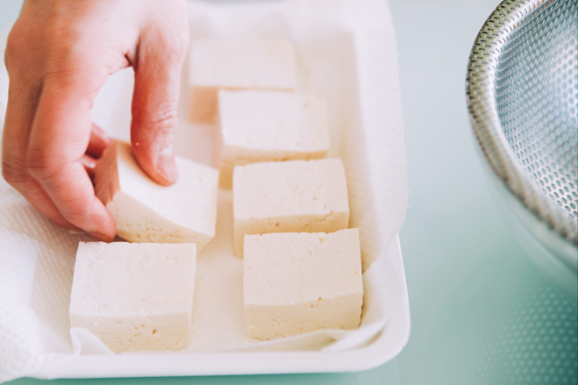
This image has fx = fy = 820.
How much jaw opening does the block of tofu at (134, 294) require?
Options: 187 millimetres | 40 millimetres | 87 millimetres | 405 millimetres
40 millimetres
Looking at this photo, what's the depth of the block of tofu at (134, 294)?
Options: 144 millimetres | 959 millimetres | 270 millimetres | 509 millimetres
270 millimetres
